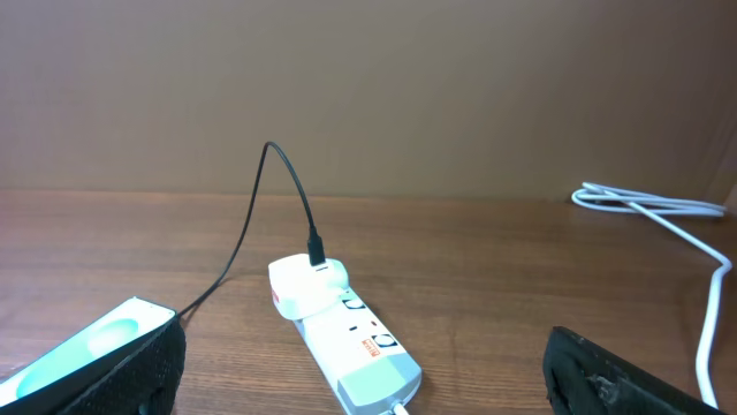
**Question:** how far away is the surface at 481,398 from the camera in this shot
Answer in millimetres.
**Answer:** Looks like 291 mm.

**Question:** Ranking the surface at 182,355 and the surface at 732,234 by distance from the camera, which comes out farther?
**Answer:** Probably the surface at 732,234.

**Question:** Which is nearer to us in this shot, the surface at 285,168 or the surface at 559,50?
**Answer:** The surface at 559,50 is the nearer one.

**Question:** How much distance separates the camera from the surface at 259,379 in millimetres?
**Answer:** Estimated at 307 mm.

